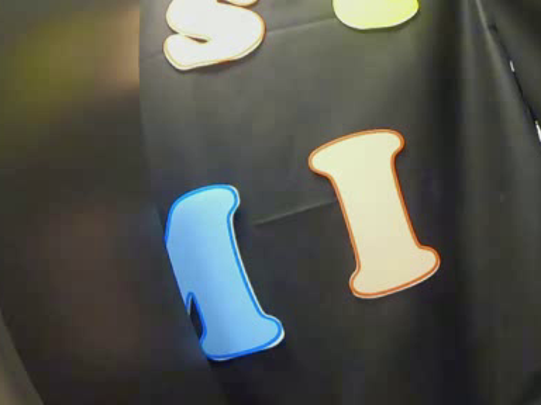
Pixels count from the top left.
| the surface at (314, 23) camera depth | 0.842 meters |
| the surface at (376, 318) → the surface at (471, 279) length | 0.194 meters |
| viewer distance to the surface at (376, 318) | 0.749 meters |
